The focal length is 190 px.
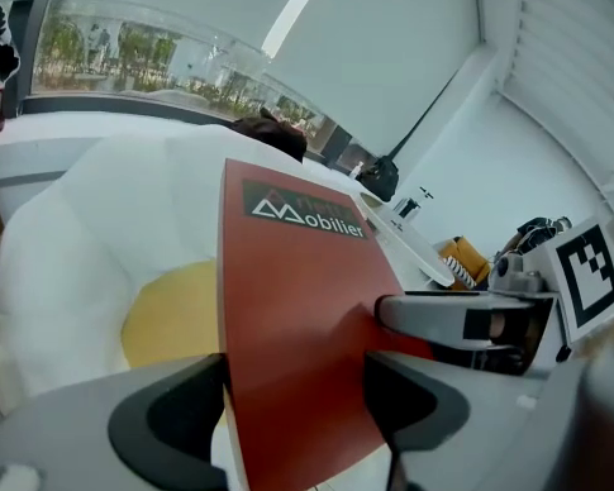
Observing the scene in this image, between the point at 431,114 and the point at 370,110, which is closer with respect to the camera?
the point at 370,110

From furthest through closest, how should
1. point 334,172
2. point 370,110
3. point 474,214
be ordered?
point 474,214 → point 334,172 → point 370,110

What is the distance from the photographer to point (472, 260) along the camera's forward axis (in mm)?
2028

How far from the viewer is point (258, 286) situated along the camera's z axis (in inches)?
3.62

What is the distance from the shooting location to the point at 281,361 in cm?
7.4

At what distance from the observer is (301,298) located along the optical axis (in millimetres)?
98

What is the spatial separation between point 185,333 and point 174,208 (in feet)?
0.92

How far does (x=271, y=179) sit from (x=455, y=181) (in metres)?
3.38

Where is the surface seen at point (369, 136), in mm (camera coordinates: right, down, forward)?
(497, -880, 1402)

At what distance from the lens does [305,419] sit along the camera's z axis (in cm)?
6.2

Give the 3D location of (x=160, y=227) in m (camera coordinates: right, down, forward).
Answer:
(-0.326, -0.046, 0.362)

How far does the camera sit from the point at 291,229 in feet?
0.39

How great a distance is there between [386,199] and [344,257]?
199.4 centimetres

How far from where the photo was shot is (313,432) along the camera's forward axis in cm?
6.0

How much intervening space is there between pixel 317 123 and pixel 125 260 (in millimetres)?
1304

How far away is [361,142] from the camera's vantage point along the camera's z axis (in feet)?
4.63

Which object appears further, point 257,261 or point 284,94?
point 284,94

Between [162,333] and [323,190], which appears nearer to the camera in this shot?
[323,190]

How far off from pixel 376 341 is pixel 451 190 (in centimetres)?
335.7

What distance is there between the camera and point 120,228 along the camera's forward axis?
288mm

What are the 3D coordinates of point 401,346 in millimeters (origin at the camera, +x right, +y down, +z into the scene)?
(63, 65, 108)

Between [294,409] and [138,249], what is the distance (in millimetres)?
436

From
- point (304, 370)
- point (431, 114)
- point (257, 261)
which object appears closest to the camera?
point (304, 370)
